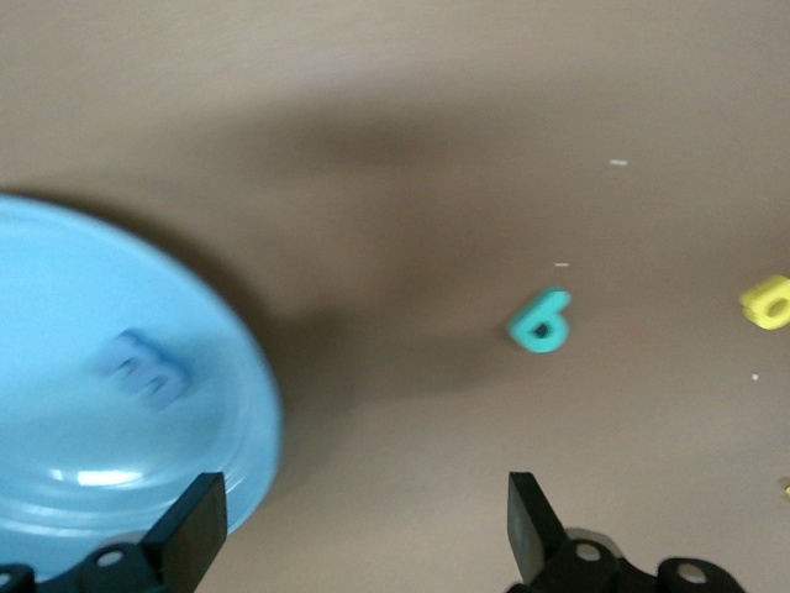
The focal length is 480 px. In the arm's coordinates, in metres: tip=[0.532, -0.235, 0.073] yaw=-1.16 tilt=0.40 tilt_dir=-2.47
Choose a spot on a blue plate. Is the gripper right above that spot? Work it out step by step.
Blue plate: at (138, 388)
Spot straight below the gripper: (359, 356)
Offset right in the picture ≈ -0.102 m
Offset up in the picture ≈ -0.003 m
Picture right, in the arm's axes = (cos(yaw), sin(yaw)) = (cos(-1.16), sin(-1.16)) = (0.399, -0.917)
Picture up, in the arm's axes = (-sin(yaw), cos(yaw)) = (0.917, 0.399)
Move = offset right × picture right + offset up × picture up = -0.102 × (0.399, -0.917) + (-0.003) × (0.917, 0.399) = (-0.043, 0.092) m
Target = tip + move = (0.532, -0.235) + (-0.043, 0.092) = (0.489, -0.143) m
Length of the move = √((-0.043)² + 0.092²) = 0.102 m
Lined up (within 0.02 m)? 0.102 ≥ 0.02, so no
